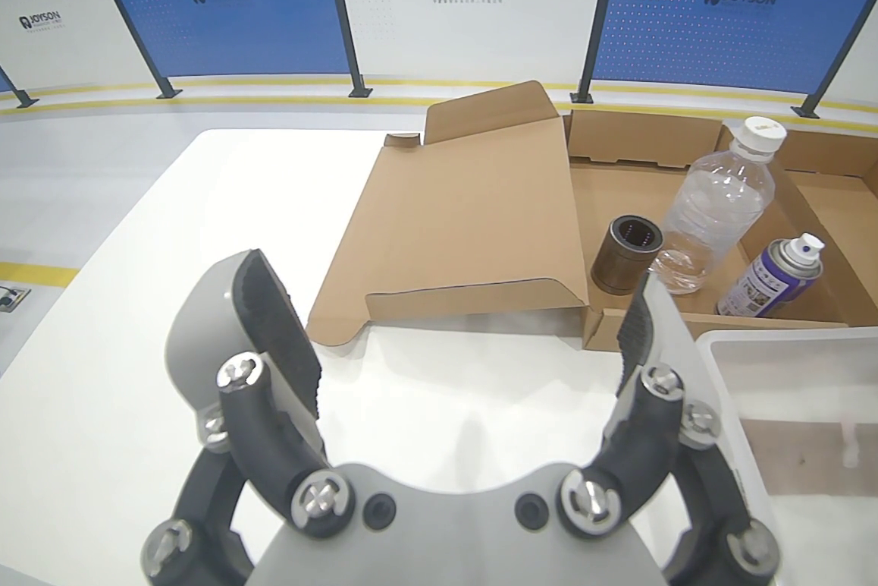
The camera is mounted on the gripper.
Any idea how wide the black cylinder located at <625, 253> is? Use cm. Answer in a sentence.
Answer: From the image, the width of the black cylinder located at <625, 253> is estimated at 4.7 centimeters.
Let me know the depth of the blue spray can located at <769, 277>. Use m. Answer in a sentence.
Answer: In camera coordinates, the blue spray can located at <769, 277> has a depth of 0.293 meters.
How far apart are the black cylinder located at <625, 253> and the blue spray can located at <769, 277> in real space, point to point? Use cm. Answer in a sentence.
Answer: As the crow flies, the black cylinder located at <625, 253> to the blue spray can located at <769, 277> is 11.6 centimeters.
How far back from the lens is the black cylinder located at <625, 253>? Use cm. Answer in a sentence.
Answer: The estimated depth of the black cylinder located at <625, 253> from the camera is 33.4 centimeters.
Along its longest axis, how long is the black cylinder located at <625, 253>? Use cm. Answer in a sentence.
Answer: Based on the photo, the length of the black cylinder located at <625, 253> is estimated at 8.3 centimeters.
